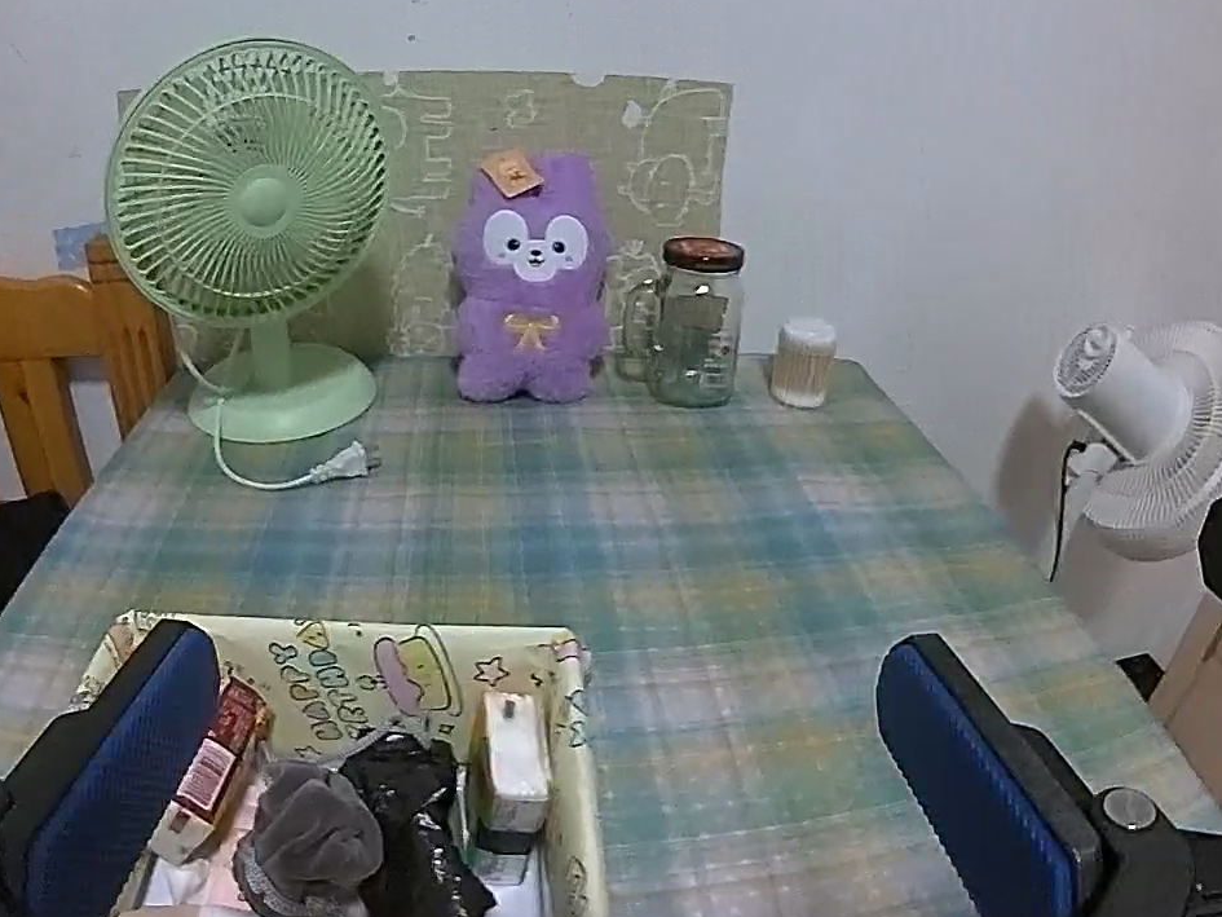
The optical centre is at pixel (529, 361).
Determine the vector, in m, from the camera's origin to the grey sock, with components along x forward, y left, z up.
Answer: 0.230, 0.075, -0.144
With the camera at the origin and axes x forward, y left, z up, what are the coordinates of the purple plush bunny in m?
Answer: 0.677, 0.009, 0.087
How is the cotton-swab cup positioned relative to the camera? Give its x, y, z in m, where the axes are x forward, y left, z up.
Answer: 0.701, -0.238, 0.034
